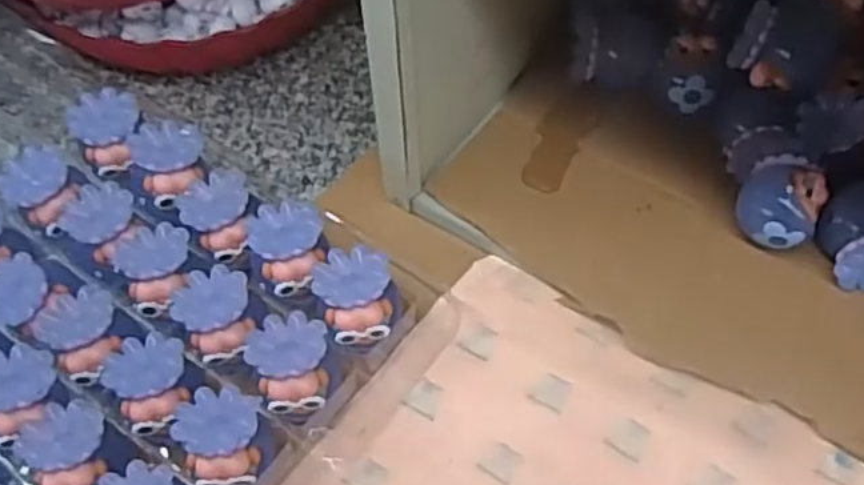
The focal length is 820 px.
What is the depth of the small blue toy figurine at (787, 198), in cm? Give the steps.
Edge pixels: (781, 155), (781, 252)
Actual size ≈ 5.0 cm
Size in the image = 252 − 155 = 97 px
Depth = focal length × actual size ÷ size in the image = 820 × 5.0 ÷ 97 = 42.3 cm
